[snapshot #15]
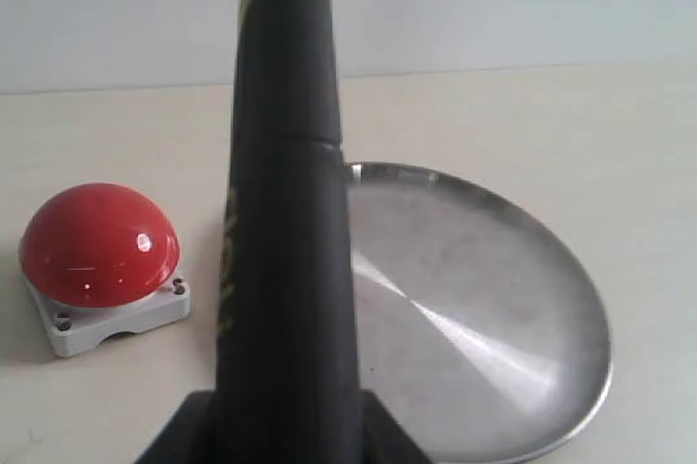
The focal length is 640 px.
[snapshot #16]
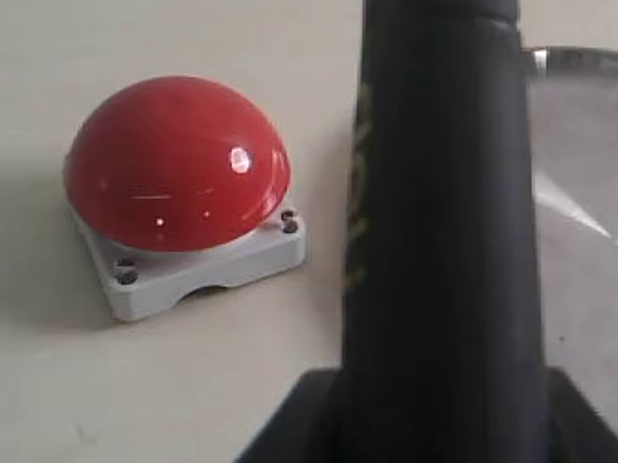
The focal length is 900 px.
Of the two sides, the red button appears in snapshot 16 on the left.
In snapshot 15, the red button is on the left.
